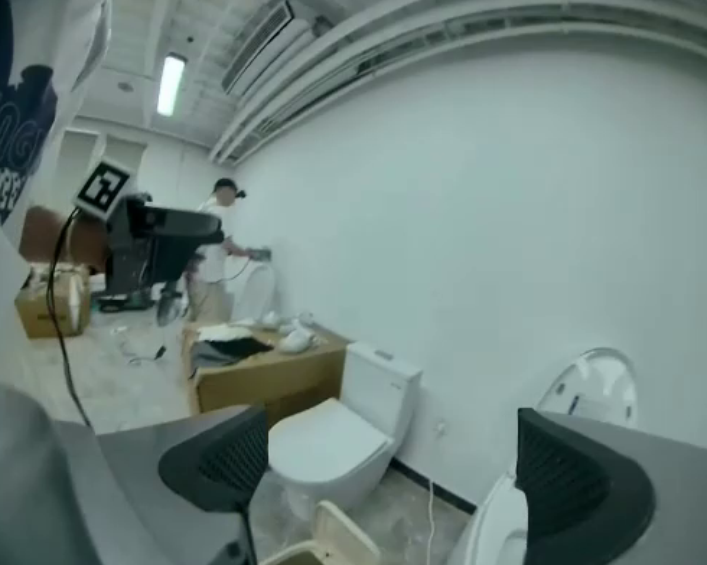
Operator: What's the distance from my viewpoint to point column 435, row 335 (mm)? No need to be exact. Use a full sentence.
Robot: The z-distance from the camera to point column 435, row 335 is 903 mm.
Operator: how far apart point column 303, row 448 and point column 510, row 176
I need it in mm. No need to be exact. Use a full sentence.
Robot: distance from point column 303, row 448 to point column 510, row 176 is roughly 1336 mm
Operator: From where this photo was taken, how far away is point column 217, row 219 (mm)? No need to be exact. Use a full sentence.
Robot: The range from the camera to point column 217, row 219 is 256 mm.
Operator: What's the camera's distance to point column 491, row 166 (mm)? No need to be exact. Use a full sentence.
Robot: From the lens, point column 491, row 166 is about 792 mm away.
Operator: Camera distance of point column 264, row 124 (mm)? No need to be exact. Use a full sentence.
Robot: From the lens, point column 264, row 124 is about 2215 mm away.
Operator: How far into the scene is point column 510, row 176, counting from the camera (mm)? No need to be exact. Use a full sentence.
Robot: The scene depth at point column 510, row 176 is 734 mm.
